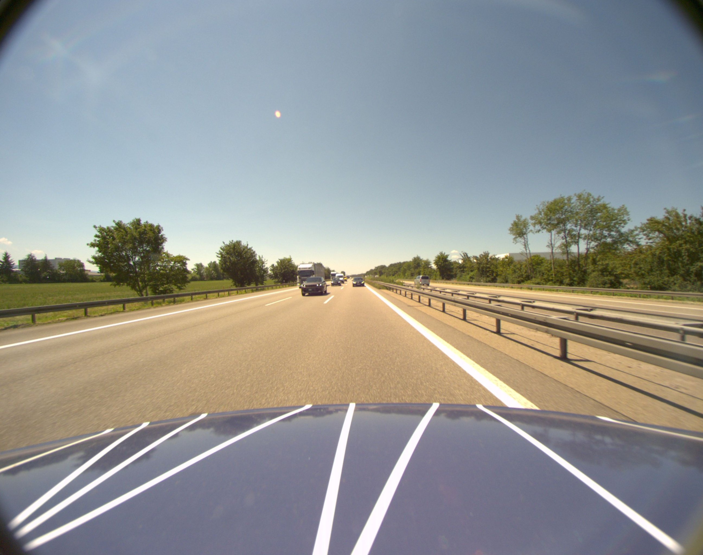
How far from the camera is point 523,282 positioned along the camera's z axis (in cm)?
3765

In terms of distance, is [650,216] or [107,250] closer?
[107,250]

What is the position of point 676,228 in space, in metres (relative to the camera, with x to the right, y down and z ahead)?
(25.73, -4.15, 19.61)

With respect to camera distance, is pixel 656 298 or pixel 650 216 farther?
pixel 650 216

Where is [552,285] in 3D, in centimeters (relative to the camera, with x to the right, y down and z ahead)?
(2621, 66, 3241)

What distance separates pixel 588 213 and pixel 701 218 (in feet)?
33.0

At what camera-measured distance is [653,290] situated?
2120cm

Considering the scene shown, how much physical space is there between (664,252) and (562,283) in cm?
1264

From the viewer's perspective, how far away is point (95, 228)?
19.9 metres

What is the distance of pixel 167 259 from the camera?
25.1 metres

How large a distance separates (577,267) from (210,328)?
125ft

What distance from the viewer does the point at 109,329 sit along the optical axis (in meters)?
9.48

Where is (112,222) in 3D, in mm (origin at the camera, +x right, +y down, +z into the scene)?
(-20025, -4817, 20571)

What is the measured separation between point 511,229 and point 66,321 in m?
47.2

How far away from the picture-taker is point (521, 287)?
36.2 metres

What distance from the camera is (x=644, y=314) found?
11336 mm

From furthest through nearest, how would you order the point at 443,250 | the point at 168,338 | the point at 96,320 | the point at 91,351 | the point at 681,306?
the point at 443,250 → the point at 681,306 → the point at 96,320 → the point at 168,338 → the point at 91,351

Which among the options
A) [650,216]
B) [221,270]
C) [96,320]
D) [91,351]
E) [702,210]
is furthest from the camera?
[221,270]

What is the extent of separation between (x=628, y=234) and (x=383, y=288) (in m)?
27.6

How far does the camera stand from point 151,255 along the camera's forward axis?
21.2 metres

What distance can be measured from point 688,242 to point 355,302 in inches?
1059

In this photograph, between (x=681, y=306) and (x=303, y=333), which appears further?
(x=681, y=306)

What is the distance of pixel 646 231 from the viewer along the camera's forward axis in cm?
2242
